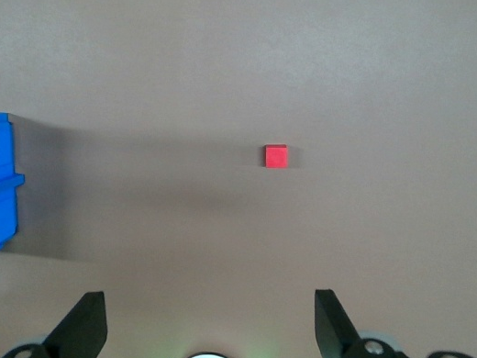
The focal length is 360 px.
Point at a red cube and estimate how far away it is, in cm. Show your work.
Position in the image: (275, 155)
Endpoints: (264, 156), (287, 156)
Span in the image = 287 - 264 = 23 px
Physical span ~ 3.8 cm
Depth = focal length * physical span / span in the image = 360 * 3.8 / 23 = 59.5 cm
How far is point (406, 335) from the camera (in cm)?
68.7
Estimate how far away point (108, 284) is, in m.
0.717
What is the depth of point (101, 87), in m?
0.632
